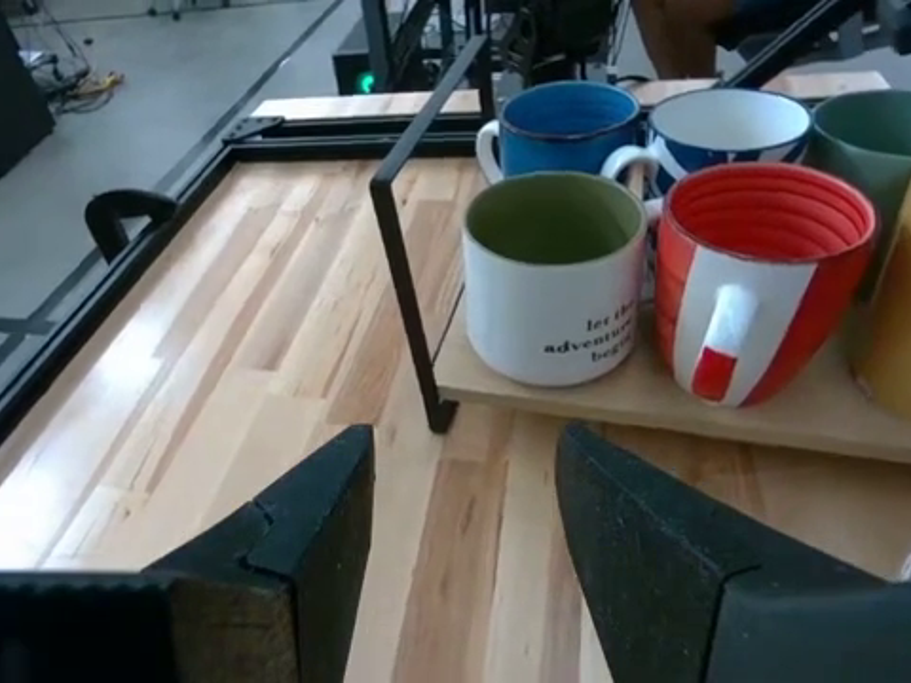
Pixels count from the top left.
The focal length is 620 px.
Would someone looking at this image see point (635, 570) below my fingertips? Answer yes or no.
yes
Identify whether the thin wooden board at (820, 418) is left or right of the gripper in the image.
right
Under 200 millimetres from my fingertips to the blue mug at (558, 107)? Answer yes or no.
no
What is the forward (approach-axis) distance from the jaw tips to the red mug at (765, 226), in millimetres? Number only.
214
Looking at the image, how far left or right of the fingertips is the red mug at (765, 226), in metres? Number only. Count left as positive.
-0.164
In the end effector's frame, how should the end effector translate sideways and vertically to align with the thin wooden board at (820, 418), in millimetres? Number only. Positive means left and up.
[-199, -88]
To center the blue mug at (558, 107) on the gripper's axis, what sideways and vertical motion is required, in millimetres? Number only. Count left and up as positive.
[-81, 66]
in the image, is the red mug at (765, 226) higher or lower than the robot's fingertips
higher
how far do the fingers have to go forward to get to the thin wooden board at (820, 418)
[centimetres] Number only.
18.9
